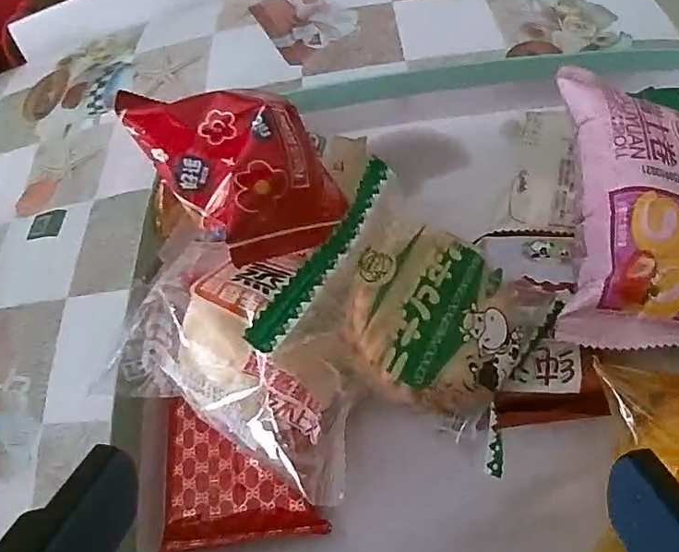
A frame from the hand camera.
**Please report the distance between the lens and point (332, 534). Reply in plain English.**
I'd estimate 6.9 inches.

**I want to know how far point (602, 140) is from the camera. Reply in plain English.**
About 6.8 inches from the camera.

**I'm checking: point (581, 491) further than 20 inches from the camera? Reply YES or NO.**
NO

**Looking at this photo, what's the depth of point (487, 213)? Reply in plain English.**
I'd estimate 9.4 inches.

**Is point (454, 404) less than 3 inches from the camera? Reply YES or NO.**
NO

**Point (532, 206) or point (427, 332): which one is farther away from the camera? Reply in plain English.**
Point (532, 206) is farther.

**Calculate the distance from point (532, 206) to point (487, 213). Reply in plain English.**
roughly 0.9 inches

